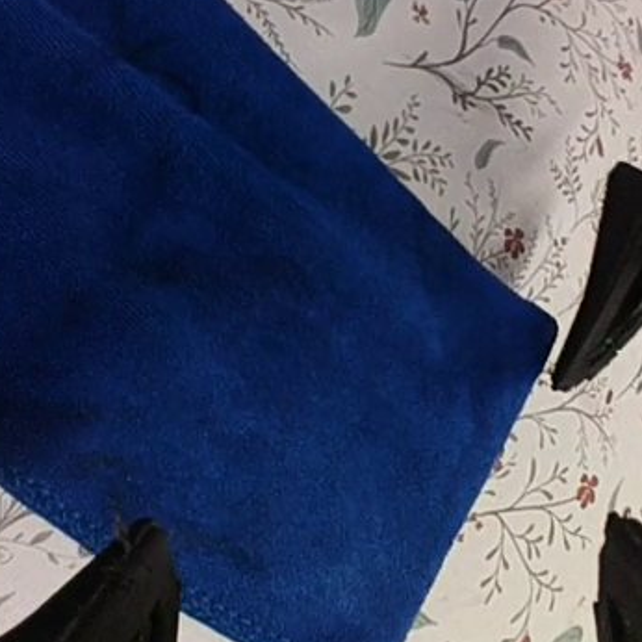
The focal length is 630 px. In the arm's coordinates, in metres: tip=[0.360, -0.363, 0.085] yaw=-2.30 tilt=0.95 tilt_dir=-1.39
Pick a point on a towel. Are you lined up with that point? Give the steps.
Towel: pixel (132, 243)
Where the gripper would land if lowered vertically: (201, 492)
Gap right in the picture ≈ -0.022 m
Gap up in the picture ≈ 0.061 m
Picture right, in the arm's axes = (cos(yaw), sin(yaw)) = (cos(-2.30), sin(-2.30)) = (-0.666, -0.746)
Picture up, in the arm's axes = (-sin(yaw), cos(yaw)) = (0.746, -0.666)
Move = gap right × picture right + gap up × picture up = -0.022 × (-0.666, -0.746) + 0.061 × (0.746, -0.666) = (0.060, -0.024) m
Target = tip + move = (0.360, -0.363) + (0.060, -0.024) = (0.420, -0.387) m
Distance to move = √(0.060² + (-0.024)²) = 0.065 m
Lined up (within 0.02 m)? 0.065 ≥ 0.02, so no
